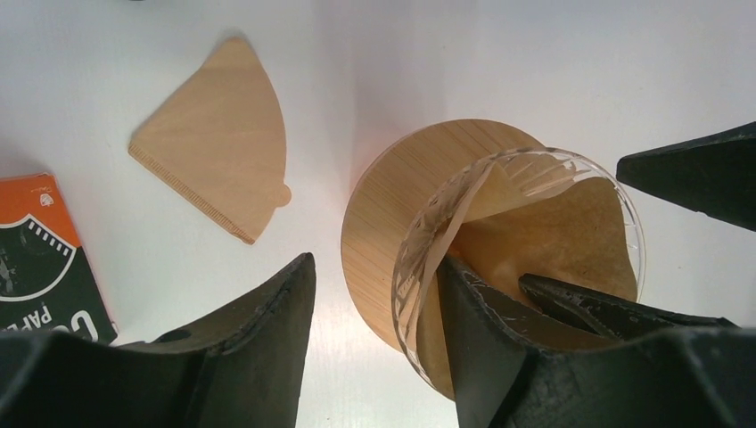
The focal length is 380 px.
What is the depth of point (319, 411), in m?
0.339
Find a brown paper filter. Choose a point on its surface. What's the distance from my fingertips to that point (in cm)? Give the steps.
Where the fingertips would meet: at (376, 261), depth ≈ 14.9 cm
Brown paper filter: at (209, 143), depth ≈ 28.9 cm
Forward = object depth − fingertip depth = 28.9 − 14.9 = 14.0 cm
Right of the fingertips ≈ -12.8 cm
Down from the fingertips ≈ -7.3 cm
Straight-line distance = √(forward² + right² + down²) = √(14.0² + (-12.8)² + (-7.3)²) = 20.3 cm
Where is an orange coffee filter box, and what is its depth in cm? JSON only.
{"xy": [51, 299], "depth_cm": 24.4}
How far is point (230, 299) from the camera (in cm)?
31.1
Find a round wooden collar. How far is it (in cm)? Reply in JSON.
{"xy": [423, 160], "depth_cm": 17.2}
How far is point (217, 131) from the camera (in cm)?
28.8
